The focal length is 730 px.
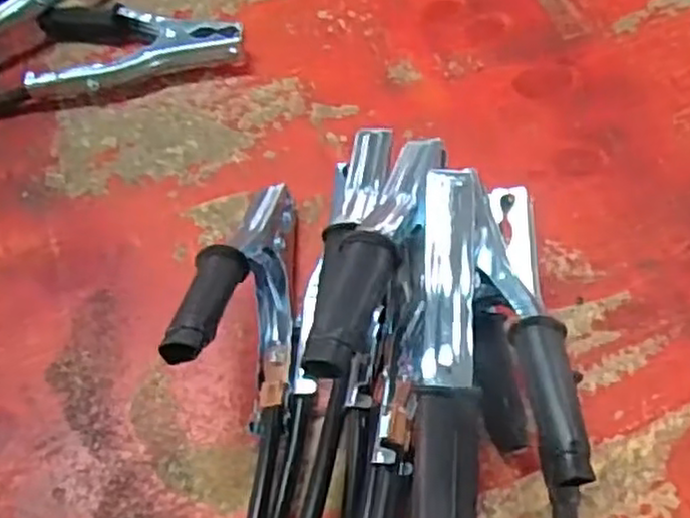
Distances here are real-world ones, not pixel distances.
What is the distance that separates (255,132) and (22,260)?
0.154m

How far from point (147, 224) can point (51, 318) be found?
0.073 meters

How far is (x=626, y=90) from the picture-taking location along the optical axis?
456mm

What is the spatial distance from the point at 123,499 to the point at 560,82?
0.352m

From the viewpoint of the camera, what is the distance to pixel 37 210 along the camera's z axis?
1.406ft

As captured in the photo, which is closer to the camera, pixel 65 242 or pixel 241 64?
pixel 65 242

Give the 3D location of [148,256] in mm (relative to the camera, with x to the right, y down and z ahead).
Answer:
(-108, -1, 401)

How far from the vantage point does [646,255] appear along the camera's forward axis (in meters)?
0.387

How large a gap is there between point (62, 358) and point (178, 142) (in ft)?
0.501

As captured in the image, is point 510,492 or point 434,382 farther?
point 510,492

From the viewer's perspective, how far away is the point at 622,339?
360 millimetres

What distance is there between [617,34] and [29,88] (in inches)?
15.21

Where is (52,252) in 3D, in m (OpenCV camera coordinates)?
(-0.165, -0.004, 0.409)

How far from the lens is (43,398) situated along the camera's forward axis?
35.7 cm

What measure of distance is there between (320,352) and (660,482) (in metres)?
0.178

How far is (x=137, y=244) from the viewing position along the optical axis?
1.337ft

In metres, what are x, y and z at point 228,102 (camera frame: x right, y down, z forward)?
(-0.075, -0.100, 0.466)

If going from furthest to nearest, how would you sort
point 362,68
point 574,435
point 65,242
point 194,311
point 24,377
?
point 362,68
point 65,242
point 24,377
point 194,311
point 574,435

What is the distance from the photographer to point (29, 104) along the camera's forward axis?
1.551ft

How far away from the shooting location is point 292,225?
1.312 ft

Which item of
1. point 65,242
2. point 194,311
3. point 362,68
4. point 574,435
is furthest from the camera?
point 362,68

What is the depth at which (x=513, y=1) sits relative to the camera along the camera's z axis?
509mm

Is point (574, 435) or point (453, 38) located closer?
point (574, 435)
